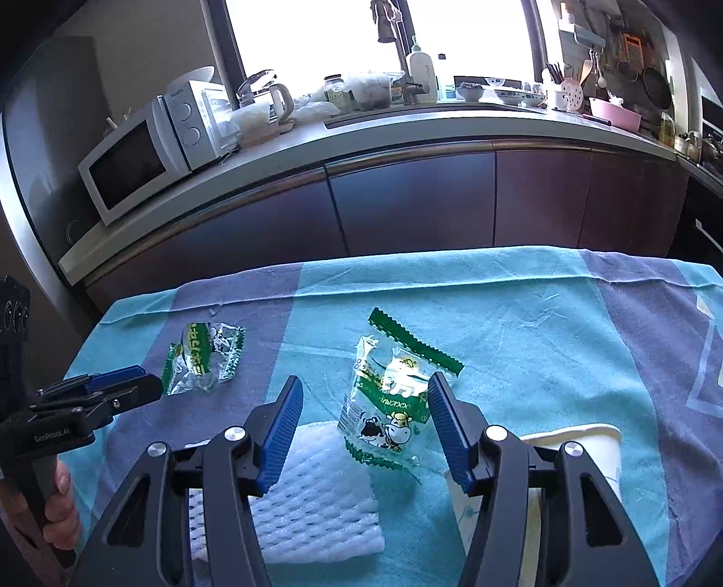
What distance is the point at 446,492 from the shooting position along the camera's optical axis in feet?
0.36

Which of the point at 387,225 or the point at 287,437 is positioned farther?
the point at 387,225

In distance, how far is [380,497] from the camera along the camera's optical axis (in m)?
0.12

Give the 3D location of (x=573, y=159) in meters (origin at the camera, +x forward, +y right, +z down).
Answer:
(0.455, 0.517, -0.379)

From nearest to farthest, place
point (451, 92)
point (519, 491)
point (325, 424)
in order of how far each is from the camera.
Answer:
point (519, 491) < point (325, 424) < point (451, 92)

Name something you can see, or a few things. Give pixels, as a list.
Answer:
- white foam fruit net (312, 501)

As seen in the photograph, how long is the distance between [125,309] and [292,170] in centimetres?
36.4

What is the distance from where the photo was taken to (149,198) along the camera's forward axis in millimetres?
562

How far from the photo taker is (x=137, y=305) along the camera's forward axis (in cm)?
29.5

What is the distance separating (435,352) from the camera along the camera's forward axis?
0.496ft

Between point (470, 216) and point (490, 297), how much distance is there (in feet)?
1.40

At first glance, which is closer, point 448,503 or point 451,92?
point 448,503

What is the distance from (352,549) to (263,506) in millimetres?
47

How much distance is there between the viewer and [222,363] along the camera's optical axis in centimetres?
18.8

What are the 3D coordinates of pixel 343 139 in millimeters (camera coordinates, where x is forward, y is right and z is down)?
(409, -34, -299)

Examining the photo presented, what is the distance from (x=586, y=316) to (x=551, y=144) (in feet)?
1.79

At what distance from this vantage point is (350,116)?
0.73 m

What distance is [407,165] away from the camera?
1.485ft
